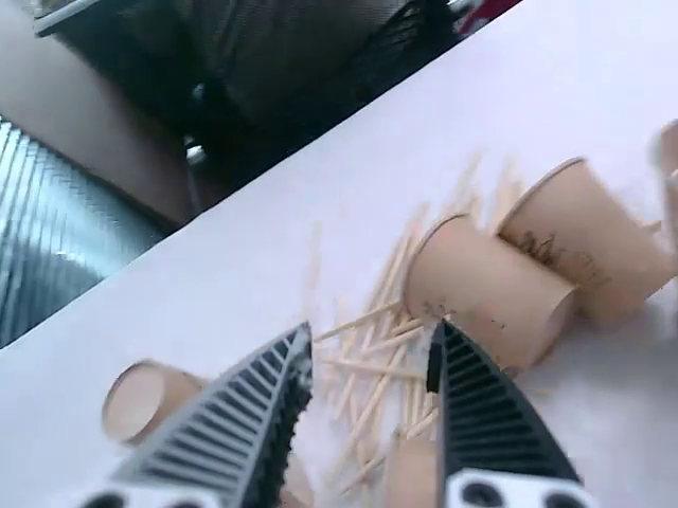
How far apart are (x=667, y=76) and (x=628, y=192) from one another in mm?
111

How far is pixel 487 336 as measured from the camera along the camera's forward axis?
9.97 inches

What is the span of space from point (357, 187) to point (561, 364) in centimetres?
21.8

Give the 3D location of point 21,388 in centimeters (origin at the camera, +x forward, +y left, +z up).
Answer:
(45.3, 29.0, -13.1)

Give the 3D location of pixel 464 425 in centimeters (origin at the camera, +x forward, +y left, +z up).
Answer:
(9.3, -2.6, -3.4)

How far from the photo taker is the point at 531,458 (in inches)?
3.28

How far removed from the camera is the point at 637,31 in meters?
0.40

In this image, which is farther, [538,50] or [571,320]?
[538,50]

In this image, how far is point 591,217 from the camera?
0.25 metres

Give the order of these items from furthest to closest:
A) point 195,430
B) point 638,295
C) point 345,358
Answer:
point 345,358 → point 638,295 → point 195,430

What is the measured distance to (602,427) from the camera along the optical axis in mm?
276

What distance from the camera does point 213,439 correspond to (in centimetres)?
8.7

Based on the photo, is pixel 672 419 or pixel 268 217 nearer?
pixel 672 419

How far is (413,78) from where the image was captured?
18.44 inches

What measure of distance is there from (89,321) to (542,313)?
0.41 m

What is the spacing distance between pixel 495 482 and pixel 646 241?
0.23 metres

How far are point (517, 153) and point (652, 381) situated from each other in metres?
0.19

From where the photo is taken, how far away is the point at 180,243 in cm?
47.3

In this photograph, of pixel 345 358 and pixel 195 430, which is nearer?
pixel 195 430

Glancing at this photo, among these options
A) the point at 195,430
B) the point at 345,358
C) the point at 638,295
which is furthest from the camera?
the point at 345,358

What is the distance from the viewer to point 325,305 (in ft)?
1.25

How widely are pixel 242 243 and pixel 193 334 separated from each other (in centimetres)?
9.2

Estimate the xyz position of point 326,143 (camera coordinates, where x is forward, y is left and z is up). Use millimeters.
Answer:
(473, 3, 105)
